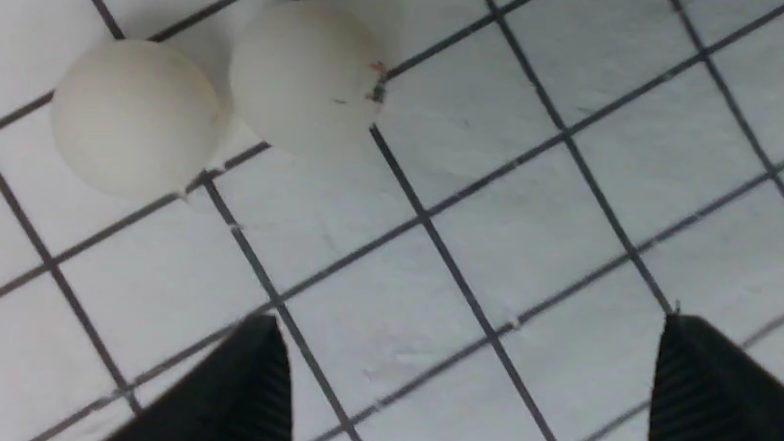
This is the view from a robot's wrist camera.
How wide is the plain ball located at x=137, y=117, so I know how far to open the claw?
Around 45 millimetres

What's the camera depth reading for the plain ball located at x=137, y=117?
Around 236 millimetres

